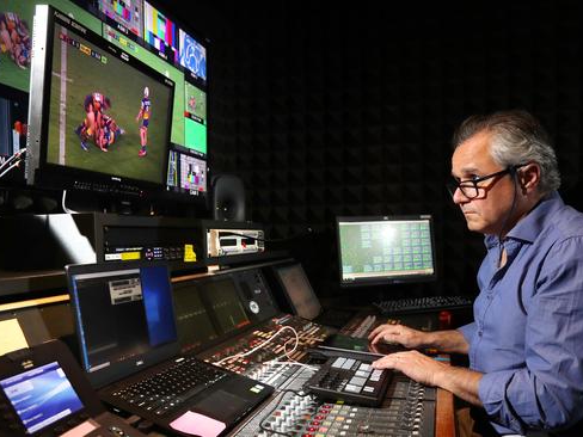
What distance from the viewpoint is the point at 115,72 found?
137 centimetres

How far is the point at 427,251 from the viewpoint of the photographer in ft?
8.89

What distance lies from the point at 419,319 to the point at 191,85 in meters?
1.73

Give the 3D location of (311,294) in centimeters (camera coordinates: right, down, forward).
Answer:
(11, 41, 239)

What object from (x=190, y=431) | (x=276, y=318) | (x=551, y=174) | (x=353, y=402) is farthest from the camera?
(x=276, y=318)

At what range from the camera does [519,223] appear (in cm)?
134

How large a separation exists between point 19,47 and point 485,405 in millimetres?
1798

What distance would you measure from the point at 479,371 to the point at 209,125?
74.6 inches

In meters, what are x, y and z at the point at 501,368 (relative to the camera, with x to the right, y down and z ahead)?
(0.63, 0.45, 1.30)

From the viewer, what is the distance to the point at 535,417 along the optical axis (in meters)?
1.08

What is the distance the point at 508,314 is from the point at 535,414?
0.98ft

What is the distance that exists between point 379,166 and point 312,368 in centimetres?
193

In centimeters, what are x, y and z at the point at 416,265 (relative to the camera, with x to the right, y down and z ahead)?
(77, 29, 269)

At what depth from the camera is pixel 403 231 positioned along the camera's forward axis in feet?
8.84

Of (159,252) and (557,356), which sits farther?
(159,252)

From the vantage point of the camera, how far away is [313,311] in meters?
2.29

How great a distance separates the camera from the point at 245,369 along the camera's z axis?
127cm

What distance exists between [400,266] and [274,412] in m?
1.80

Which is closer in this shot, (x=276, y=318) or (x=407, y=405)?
(x=407, y=405)

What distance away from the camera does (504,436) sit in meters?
1.23

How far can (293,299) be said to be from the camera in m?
2.12

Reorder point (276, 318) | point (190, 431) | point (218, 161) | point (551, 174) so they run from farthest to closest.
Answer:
point (218, 161) → point (276, 318) → point (551, 174) → point (190, 431)
